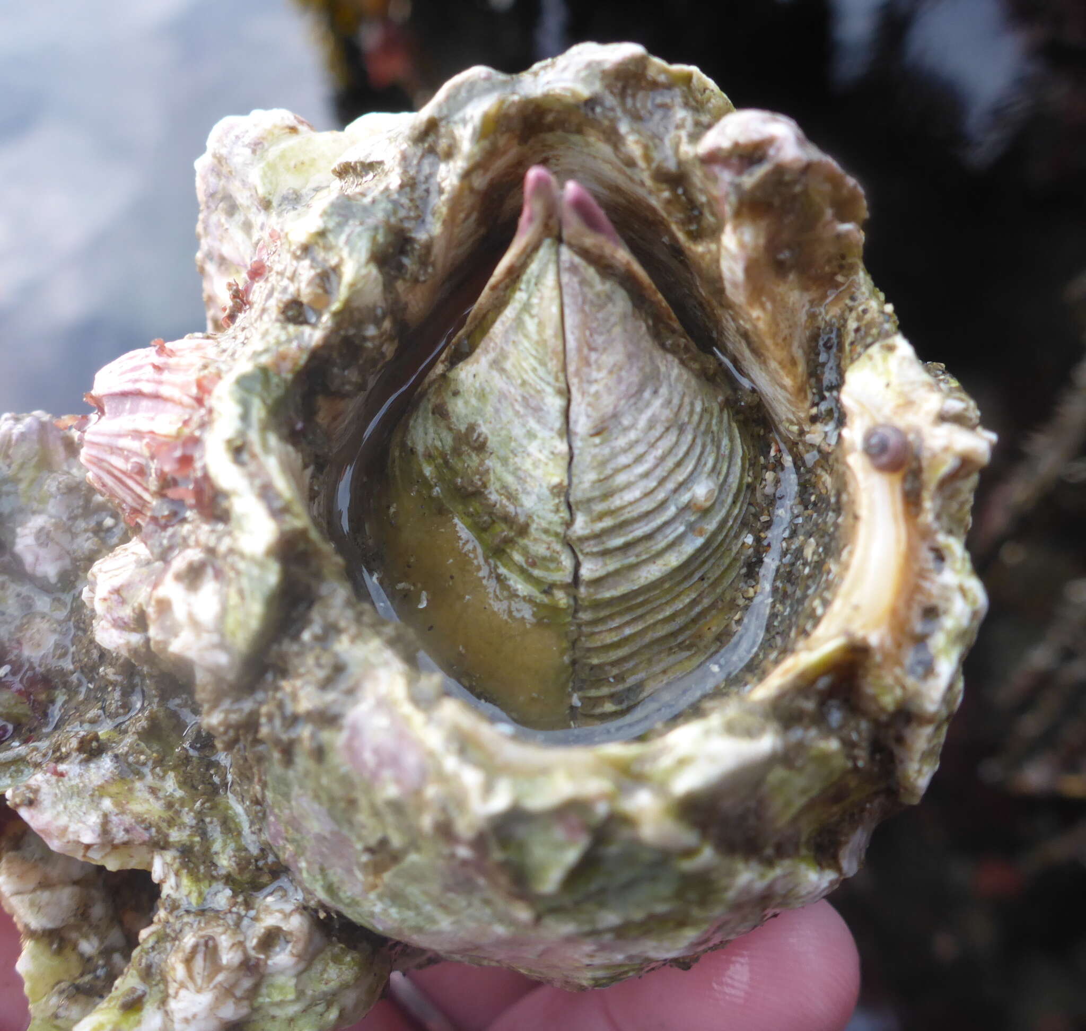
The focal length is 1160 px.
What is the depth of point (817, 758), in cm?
7.8
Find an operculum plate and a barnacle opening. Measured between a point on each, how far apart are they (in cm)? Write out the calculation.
Operculum plate: at (567, 482), depth ≈ 8.9 cm
Barnacle opening: at (533, 639), depth ≈ 9.2 cm
Gap across the image ≈ 1.3 cm
Depth gap = 9.2 - 8.9 = 0.3 cm
Straight-line distance = sqrt(gap across the image^2 + depth gap^2) = sqrt(1.3^2 + 0.3^2) = 1.3 cm
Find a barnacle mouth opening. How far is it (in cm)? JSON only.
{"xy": [457, 534], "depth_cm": 9.4}
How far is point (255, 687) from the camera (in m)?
0.081
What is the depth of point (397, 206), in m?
0.086
